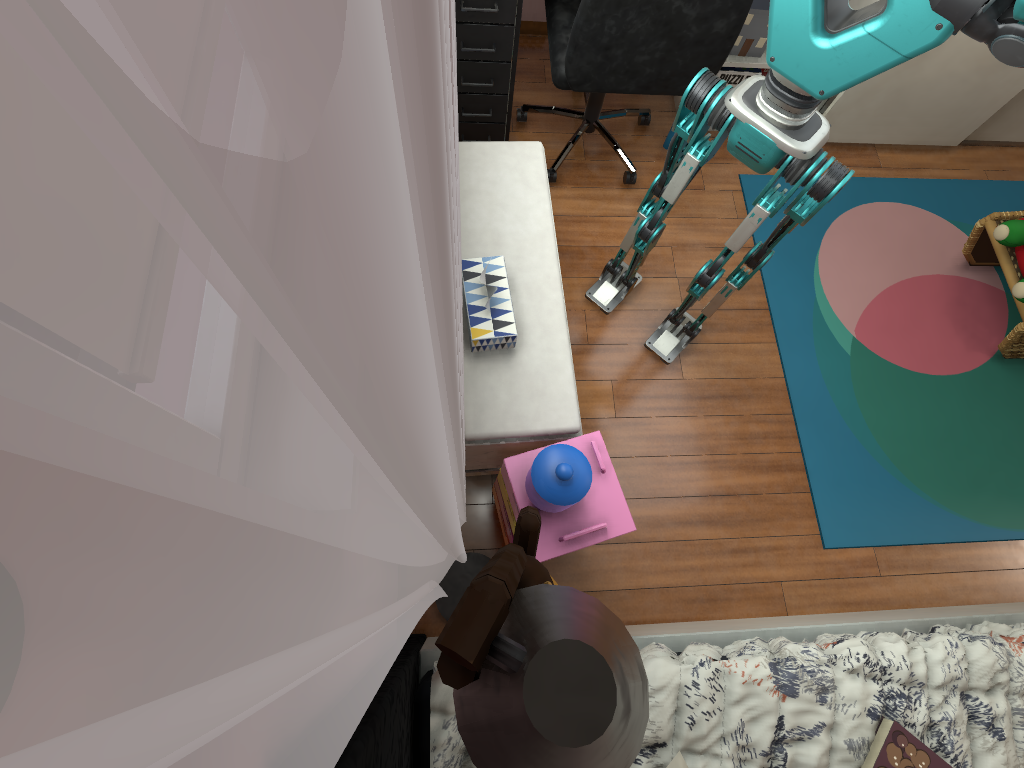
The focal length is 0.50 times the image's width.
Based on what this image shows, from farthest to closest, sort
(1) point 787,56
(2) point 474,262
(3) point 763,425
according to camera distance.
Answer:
(3) point 763,425
(2) point 474,262
(1) point 787,56

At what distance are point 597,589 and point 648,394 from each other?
66.1 centimetres

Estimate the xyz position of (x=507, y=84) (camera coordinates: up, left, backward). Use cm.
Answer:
(102.2, 1.5, -180.0)

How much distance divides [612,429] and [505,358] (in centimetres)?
62.1

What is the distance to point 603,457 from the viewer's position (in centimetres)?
118.9

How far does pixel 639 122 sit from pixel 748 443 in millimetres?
1381

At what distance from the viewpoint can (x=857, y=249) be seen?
6.868ft

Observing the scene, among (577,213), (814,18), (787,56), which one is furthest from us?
(577,213)

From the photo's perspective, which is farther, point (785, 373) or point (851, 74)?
point (785, 373)

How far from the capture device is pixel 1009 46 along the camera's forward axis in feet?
2.341

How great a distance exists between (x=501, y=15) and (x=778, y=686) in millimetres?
1883

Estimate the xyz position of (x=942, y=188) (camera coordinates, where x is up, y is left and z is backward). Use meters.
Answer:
(0.829, -1.825, -2.237)

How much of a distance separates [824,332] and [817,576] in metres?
0.871

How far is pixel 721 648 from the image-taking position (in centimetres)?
125.0

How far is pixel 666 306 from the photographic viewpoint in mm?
1940

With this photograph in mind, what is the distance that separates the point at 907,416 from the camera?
6.130 ft

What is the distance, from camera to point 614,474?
3.865 ft

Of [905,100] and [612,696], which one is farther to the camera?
[905,100]

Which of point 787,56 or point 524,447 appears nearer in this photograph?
point 787,56

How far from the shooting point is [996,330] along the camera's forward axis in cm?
202.1

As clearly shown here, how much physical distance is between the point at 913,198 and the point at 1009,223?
585 millimetres

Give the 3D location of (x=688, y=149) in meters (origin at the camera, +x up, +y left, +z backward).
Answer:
(0.550, -0.414, -1.238)

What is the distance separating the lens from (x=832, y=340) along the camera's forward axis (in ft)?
6.383
